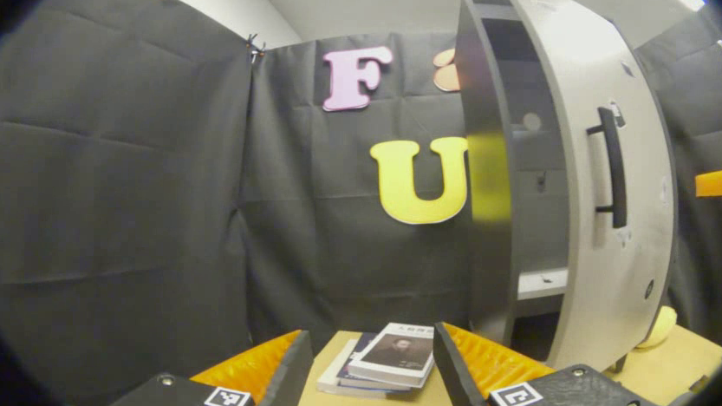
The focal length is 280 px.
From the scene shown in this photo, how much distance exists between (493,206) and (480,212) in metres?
0.13

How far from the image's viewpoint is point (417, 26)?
230.5cm

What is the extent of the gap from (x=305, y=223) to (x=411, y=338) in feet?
2.03

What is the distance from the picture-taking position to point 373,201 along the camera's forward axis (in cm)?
102.2

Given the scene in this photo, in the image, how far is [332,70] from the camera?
1.09m

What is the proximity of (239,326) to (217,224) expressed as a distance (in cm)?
46.7

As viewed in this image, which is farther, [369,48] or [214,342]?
[369,48]

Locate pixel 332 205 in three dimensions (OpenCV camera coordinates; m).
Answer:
(-0.109, 0.010, 1.047)

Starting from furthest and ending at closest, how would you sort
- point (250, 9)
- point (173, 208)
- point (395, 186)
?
1. point (250, 9)
2. point (395, 186)
3. point (173, 208)

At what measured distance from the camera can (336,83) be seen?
1.09 m

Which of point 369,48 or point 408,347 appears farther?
point 369,48

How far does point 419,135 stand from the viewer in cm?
101.3

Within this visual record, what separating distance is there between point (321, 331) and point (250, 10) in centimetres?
255.8

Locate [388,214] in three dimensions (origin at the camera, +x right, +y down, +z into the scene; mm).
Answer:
(101, 49, 1002)

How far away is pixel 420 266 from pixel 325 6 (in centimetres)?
271.8

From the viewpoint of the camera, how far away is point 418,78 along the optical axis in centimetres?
103.7

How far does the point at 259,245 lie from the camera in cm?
106.3

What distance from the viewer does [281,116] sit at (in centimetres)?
109.1

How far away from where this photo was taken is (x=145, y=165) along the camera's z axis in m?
0.63

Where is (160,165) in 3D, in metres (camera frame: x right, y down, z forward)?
(-0.622, -0.127, 0.689)

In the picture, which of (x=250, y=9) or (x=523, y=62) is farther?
(x=250, y=9)

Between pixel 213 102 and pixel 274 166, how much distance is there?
394 millimetres

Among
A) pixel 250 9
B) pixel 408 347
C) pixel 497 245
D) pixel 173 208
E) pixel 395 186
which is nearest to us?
pixel 497 245
